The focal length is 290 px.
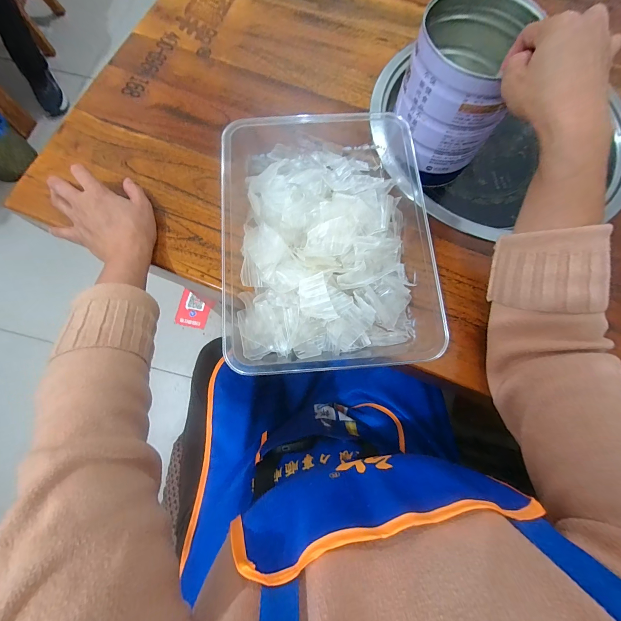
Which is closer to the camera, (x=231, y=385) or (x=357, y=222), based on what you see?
(x=357, y=222)

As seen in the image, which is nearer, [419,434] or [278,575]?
[278,575]

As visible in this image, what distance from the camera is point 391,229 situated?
35.3 centimetres

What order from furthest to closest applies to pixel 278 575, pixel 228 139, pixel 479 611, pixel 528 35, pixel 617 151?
pixel 617 151 → pixel 228 139 → pixel 528 35 → pixel 278 575 → pixel 479 611

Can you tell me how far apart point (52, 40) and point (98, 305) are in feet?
7.182

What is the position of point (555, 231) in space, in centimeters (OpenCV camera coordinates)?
(21.9, -7.0, 26.1)

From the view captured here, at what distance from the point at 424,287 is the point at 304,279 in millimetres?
162

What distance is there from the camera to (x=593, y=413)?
0.226m

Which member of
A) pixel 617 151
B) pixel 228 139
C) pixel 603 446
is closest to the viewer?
pixel 603 446

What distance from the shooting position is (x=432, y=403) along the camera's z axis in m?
0.525

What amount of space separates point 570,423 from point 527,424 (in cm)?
3.4

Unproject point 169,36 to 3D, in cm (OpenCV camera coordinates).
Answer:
(-22.7, -43.9, 46.8)

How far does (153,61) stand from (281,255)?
41.0 cm

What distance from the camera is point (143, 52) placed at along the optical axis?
1.499 ft

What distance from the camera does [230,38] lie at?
1.536ft

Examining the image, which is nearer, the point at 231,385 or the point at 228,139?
the point at 228,139

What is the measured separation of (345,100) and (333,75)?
54mm

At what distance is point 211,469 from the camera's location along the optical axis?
44.8 centimetres

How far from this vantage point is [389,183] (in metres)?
0.365

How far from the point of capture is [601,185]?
249 millimetres

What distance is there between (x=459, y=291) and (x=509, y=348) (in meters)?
0.093

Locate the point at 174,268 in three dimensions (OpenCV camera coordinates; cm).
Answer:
(-17.4, -5.3, 37.1)

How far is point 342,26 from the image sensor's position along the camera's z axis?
48.3 centimetres
